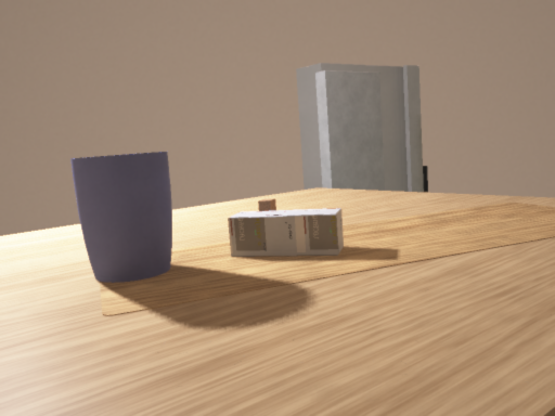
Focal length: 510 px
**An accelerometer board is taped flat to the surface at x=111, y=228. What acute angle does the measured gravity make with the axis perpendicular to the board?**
86°

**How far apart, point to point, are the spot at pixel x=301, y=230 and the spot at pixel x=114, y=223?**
0.189 metres

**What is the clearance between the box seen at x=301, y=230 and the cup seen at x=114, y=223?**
0.061 metres

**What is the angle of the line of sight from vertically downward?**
82°

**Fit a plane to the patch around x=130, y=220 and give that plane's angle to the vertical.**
3°

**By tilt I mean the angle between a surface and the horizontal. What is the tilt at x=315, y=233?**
90°

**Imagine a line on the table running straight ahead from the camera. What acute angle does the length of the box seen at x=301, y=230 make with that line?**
75°

